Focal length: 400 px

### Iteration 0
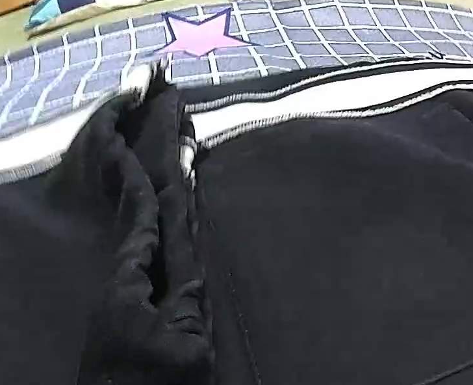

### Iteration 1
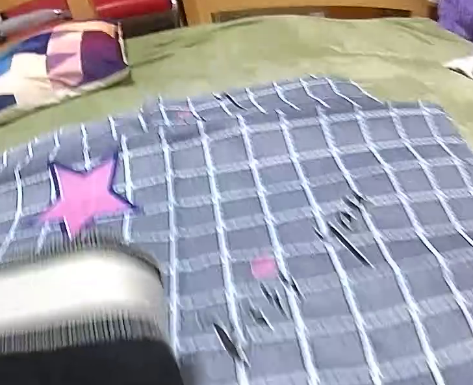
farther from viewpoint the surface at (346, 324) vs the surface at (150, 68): The surface at (150, 68)
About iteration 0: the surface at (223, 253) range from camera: 17.3 cm
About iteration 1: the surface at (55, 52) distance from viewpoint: 71.5 cm
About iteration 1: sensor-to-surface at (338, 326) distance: 25.4 cm
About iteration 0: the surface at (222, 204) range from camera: 19.7 cm
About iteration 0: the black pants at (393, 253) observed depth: 16.2 cm
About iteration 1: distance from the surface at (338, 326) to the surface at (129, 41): 89.1 cm
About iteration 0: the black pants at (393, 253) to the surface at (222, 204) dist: 8.4 cm
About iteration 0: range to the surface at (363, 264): 16.0 cm
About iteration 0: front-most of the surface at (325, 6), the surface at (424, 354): The surface at (424, 354)
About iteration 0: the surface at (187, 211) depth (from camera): 17.0 cm
